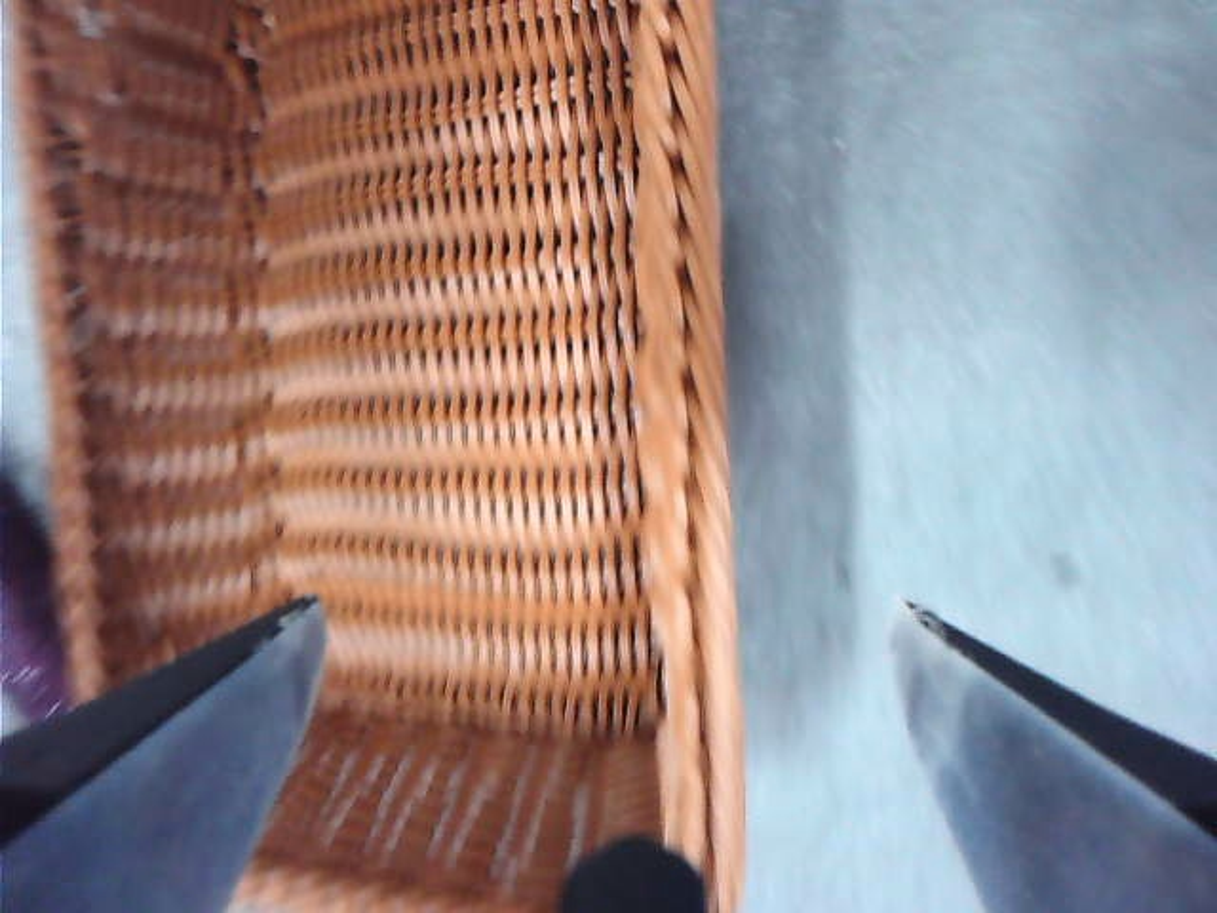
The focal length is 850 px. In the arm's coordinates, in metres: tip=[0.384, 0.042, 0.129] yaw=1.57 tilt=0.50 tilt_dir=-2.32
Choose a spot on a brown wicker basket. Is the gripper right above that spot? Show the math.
Brown wicker basket: pixel (383, 299)
Going straight down, the gripper lands at: (707, 571)
Offset right in the picture ~ -0.110 m
Offset up in the picture ~ 0.066 m
Picture right, in the arm's axes = (cos(yaw), sin(yaw)) = (cos(1.57), sin(1.57)) = (0.001, 1.000)
Picture up, in the arm's axes = (-sin(yaw), cos(yaw)) = (-1.000, 0.001)
Move = offset right * picture right + offset up * picture up = -0.110 * (0.001, 1.000) + 0.066 * (-1.000, 0.001) = (-0.066, -0.110) m
Goal = tip + move = (0.384, 0.042) + (-0.066, -0.110) = (0.318, -0.068) m
Distance to move = sqrt((-0.066)**2 + (-0.110)**2) = 0.128 m
Lined up (within 0.02 m)? 0.128 >= 0.02, so no
